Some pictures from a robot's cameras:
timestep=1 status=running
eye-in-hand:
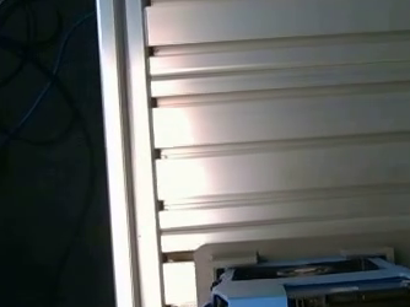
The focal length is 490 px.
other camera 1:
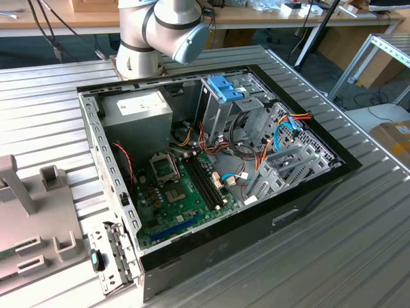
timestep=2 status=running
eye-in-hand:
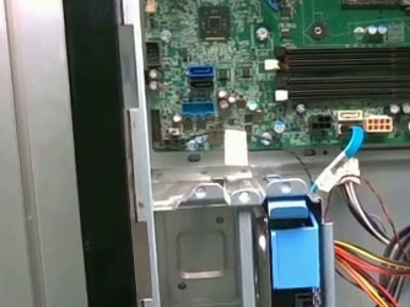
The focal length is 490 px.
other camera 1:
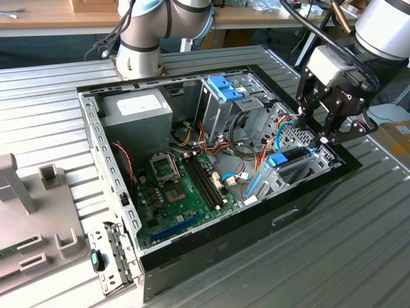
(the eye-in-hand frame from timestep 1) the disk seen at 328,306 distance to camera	21 cm
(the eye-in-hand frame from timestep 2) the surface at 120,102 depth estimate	19 cm
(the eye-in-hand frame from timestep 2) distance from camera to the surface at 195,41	34 cm
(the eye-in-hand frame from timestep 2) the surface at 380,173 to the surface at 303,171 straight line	6 cm
